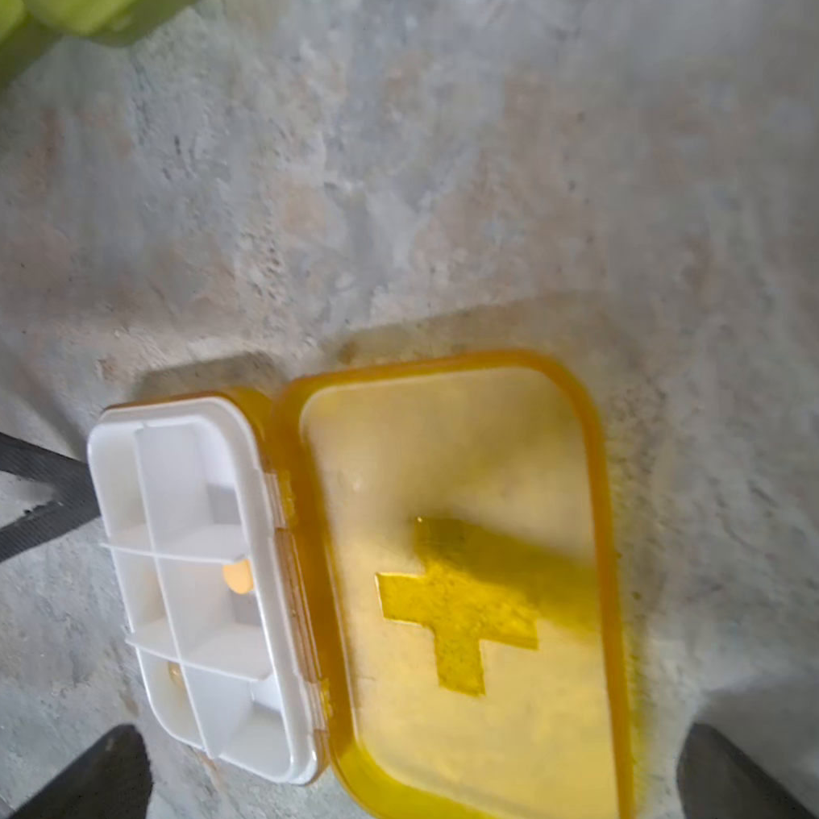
Question: How far left/right must the TCP travel to sit in line with the tray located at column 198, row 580? Answer in centimeters. A rough figure will do. Digits only. Positive means right.
Answer: -6

Question: Where does the lid sit relative to the end effector, in its frame, along all three axes? Answer in centimeters. A rough figure will do. Digits only. Use signs: + is right and up and forward.
Answer: (1, 1, 3)

Question: how far forward must the claw go to be level with the tray
Answer in centimeters. A rough figure will do. Digits only.
Answer: 6

